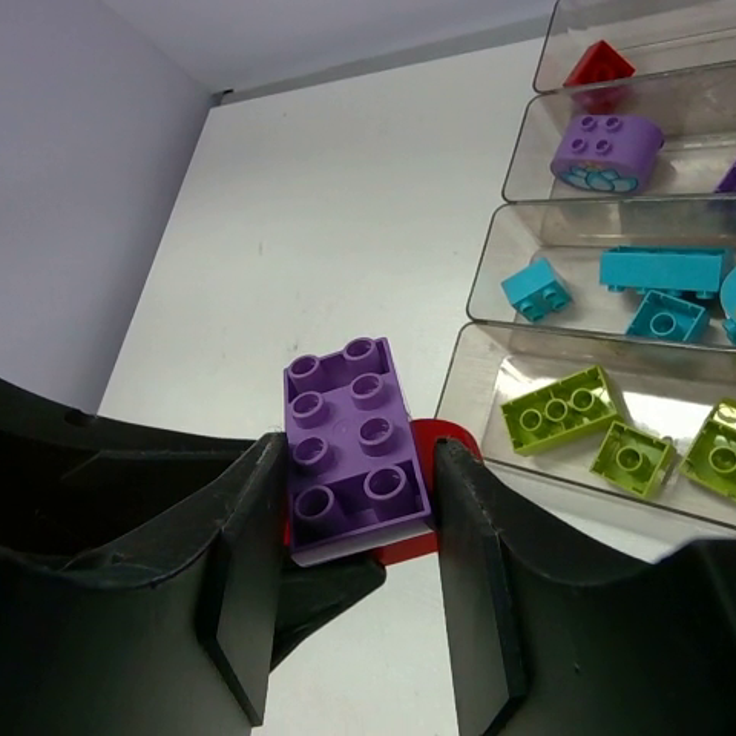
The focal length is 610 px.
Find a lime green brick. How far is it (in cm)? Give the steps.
Location: (575, 407)
Edges: (509, 434), (612, 391)
Size in pixels = √((612 − 509)² + (434 − 391)²) = 112 px
Real size ≈ 6.4 cm
Distance from the camera = focal length × real size ÷ size in pixels = 610 × 6.4 ÷ 112 = 34.9 cm
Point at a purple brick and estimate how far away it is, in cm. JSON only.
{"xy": [358, 497], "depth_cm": 13.5}
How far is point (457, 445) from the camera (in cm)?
13.4
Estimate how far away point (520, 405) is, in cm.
36.9
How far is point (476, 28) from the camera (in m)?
0.533
